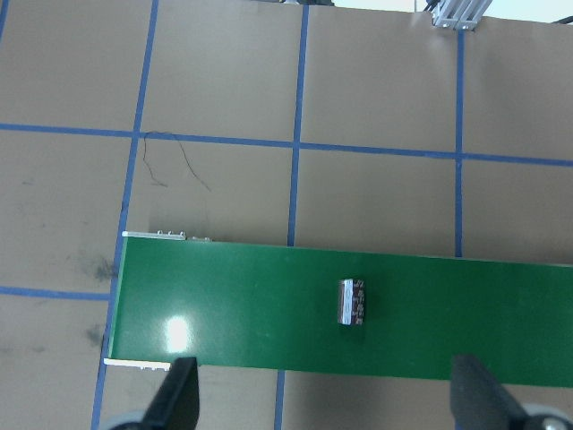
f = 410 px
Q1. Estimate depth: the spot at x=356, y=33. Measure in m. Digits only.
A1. 0.656

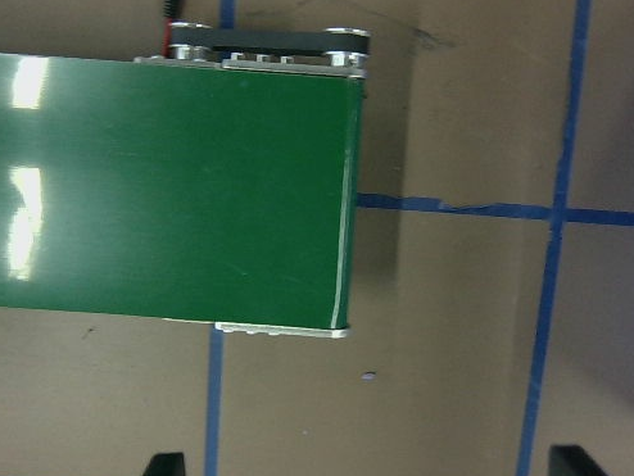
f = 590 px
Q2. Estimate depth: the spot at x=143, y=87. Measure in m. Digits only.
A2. 0.343

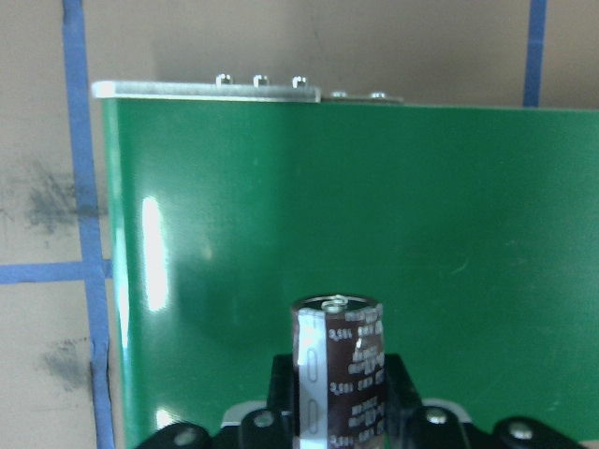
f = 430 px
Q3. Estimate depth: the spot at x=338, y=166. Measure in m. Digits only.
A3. 0.167

